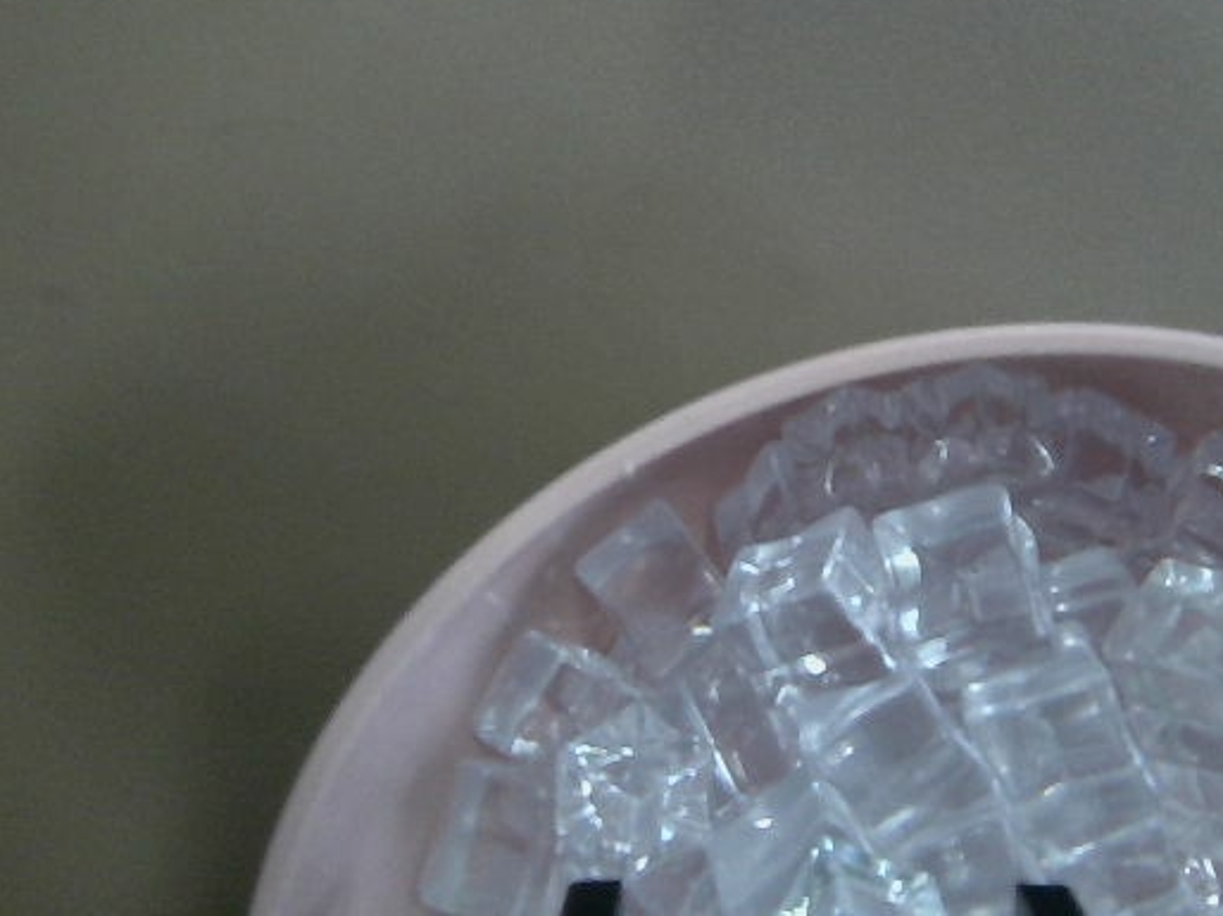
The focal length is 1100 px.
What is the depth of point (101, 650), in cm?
23.2
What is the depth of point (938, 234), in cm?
22.2
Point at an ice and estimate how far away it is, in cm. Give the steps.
Location: (650, 572)
Edges: (616, 529), (688, 636)
Size in pixels = sqrt((688 - 616)^2 + (636 - 529)^2) = 129 px
Real size ≈ 2.3 cm
Depth = focal length * real size / size in pixels = 1100 * 2.3 / 129 = 19.6 cm
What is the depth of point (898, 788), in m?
0.174
